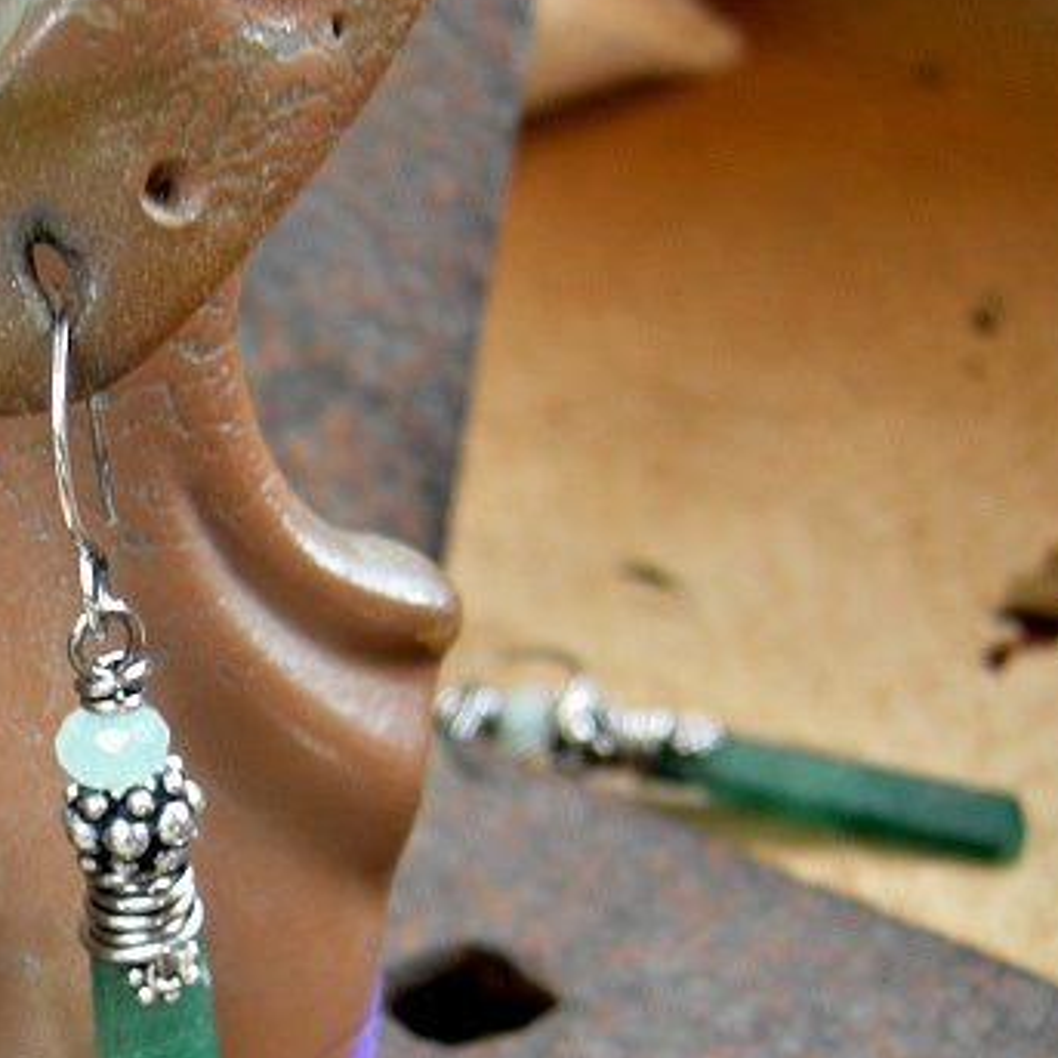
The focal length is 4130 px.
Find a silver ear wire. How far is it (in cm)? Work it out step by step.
Location: (103, 609)
Edge pixels: (38, 276), (115, 704)
Span in pixels = sqrt((115 - 38)^2 + (704 - 276)^2) = 435 px
Real span ≈ 2.1 cm
Distance from the camera = focal length * real span / span in pixels = 4130 * 2.1 / 435 = 19.9 cm
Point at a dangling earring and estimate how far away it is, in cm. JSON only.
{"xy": [146, 954], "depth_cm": 20.9}
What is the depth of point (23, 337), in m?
0.196
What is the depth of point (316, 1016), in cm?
23.2
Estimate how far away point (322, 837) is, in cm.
22.8
